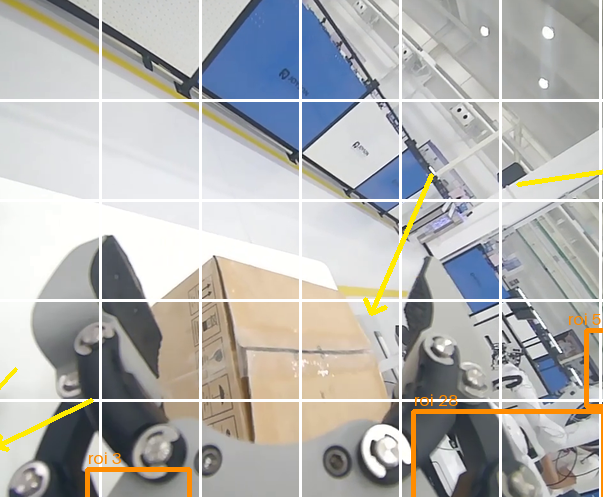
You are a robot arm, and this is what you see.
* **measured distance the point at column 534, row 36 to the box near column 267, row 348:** 9.34 meters
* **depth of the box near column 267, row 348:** 0.34 meters
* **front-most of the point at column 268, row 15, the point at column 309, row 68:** The point at column 268, row 15
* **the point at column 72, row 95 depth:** 1.41 meters
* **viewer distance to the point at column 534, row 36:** 6.57 meters
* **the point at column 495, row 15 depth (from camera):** 6.73 meters
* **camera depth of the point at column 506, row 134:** 7.01 meters
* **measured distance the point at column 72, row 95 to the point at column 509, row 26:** 8.85 meters
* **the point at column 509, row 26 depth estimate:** 6.70 meters
